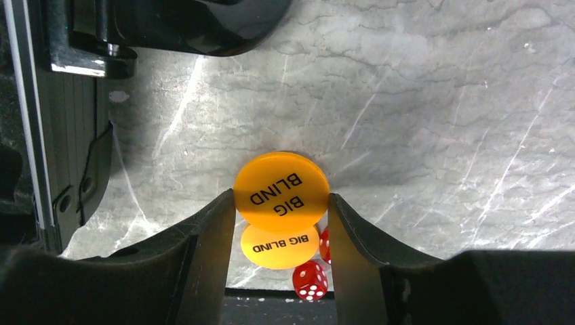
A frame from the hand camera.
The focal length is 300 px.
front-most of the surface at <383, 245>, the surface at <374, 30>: surface at <383, 245>
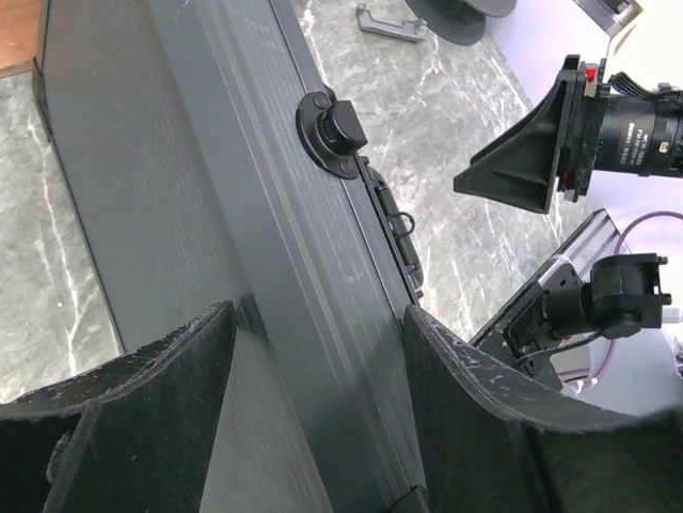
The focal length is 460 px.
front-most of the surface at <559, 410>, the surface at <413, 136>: surface at <559, 410>
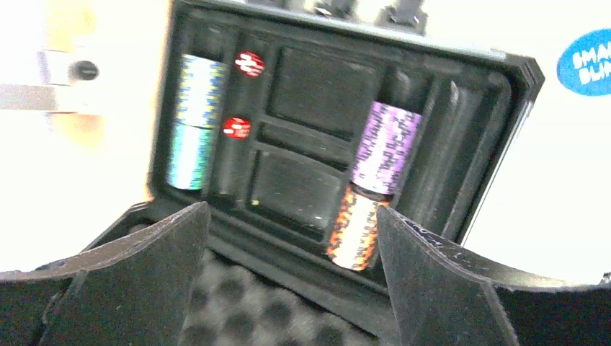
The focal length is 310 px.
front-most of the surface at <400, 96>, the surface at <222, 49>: surface at <400, 96>
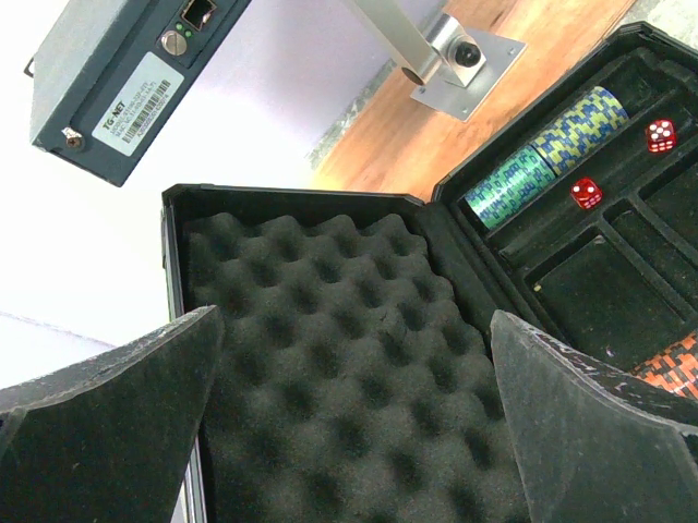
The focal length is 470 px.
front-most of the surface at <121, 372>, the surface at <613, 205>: surface at <121, 372>
